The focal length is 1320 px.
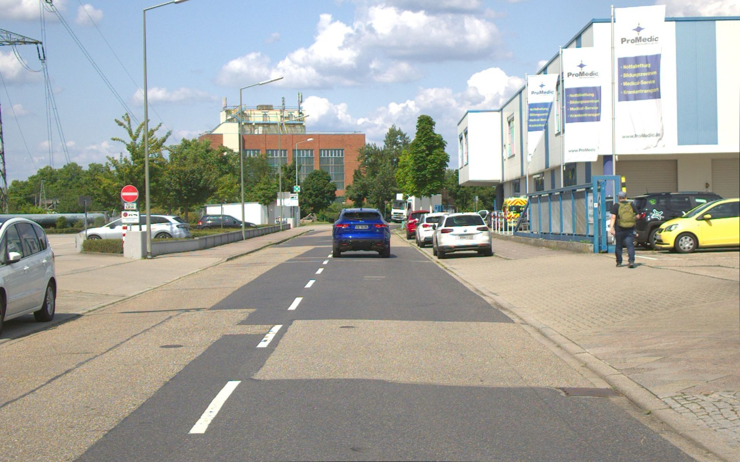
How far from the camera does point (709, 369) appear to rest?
1280 cm

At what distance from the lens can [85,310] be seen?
79.2ft

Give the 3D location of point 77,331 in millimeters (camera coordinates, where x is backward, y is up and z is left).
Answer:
(-19899, -1571, 4371)

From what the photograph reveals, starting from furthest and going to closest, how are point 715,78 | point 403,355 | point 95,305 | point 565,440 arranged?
point 715,78 > point 95,305 > point 403,355 > point 565,440

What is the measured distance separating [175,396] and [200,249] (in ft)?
136

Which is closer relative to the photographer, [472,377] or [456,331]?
[472,377]

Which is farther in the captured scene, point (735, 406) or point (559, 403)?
point (559, 403)

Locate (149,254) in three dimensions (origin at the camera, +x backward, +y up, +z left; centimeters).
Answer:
(-4469, -94, 738)

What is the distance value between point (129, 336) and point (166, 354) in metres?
2.92

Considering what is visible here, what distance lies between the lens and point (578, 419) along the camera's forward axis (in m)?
10.5

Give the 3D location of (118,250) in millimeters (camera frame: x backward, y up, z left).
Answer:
(-49307, -881, 9294)

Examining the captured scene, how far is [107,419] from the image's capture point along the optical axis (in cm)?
1032

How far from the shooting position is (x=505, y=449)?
9.04m

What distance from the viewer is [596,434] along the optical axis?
32.4 ft

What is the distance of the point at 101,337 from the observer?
1832cm

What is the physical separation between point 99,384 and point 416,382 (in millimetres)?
3029

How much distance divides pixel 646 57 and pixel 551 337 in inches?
845

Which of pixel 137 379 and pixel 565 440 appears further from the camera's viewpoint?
pixel 137 379

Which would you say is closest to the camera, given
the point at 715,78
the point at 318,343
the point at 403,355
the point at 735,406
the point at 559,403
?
the point at 735,406

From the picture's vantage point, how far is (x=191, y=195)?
64985mm

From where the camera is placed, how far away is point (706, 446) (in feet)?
30.9

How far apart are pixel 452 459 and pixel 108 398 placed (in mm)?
4141

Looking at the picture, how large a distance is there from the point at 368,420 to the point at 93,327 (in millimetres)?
10573
